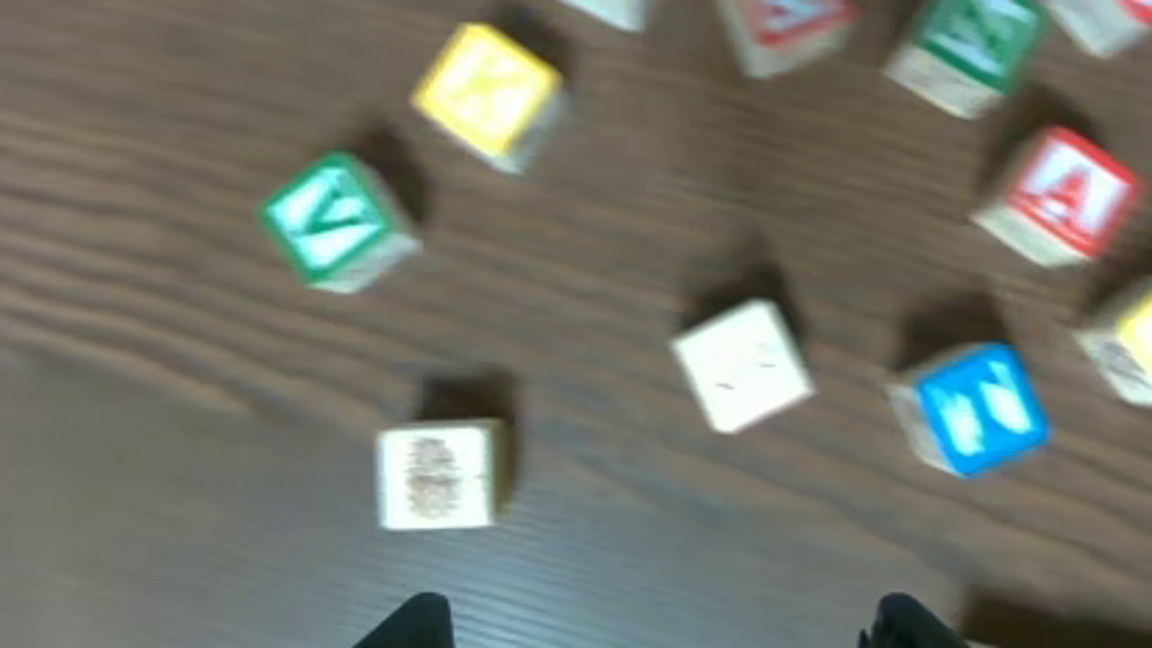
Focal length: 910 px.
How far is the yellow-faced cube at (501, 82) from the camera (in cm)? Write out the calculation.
Physical span: about 3.4 cm
Opposite edges: (462, 142), (525, 47)
Span in pixels = sqrt((525 - 462)^2 + (142 - 47)^2) = 114 px
Distance from the camera = focal length * physical span / span in pixels = 910 * 3.4 / 114 = 27.1 cm
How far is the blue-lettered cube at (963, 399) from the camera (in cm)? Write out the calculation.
Physical span: about 3.5 cm
Opposite edges: (943, 358), (997, 465)
Span in pixels = sqrt((997 - 943)^2 + (465 - 358)^2) = 120 px
Distance from the camera = focal length * physical span / span in pixels = 910 * 3.5 / 120 = 26.5 cm
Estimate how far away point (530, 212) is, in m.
0.30
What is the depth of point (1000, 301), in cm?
29.4
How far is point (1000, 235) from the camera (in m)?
0.29
